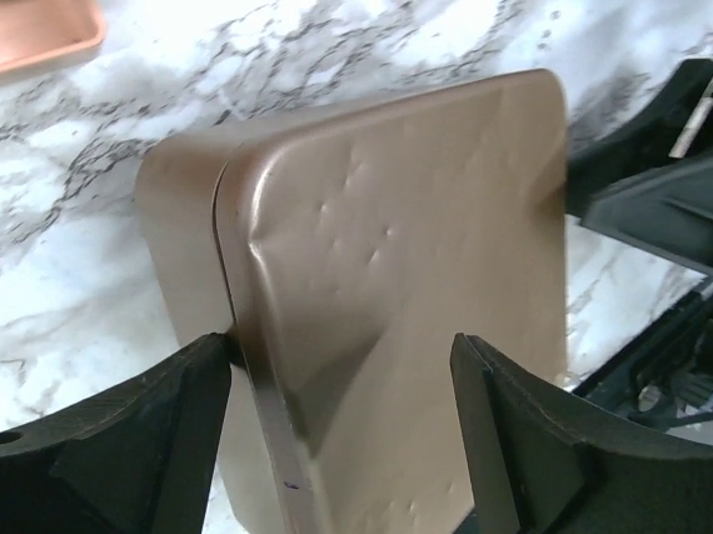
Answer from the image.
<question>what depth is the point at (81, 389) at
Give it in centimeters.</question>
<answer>21.9</answer>
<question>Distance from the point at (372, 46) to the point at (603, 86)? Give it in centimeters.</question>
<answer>17.4</answer>
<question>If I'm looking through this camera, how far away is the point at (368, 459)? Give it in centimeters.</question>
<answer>16.2</answer>
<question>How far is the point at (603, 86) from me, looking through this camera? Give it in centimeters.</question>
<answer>32.1</answer>
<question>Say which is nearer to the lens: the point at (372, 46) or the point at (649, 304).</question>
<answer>point at (372, 46)</answer>
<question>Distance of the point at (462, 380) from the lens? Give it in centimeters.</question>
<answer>13.5</answer>
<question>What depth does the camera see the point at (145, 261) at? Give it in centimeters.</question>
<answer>21.8</answer>
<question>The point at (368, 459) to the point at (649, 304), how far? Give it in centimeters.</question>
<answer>35.7</answer>
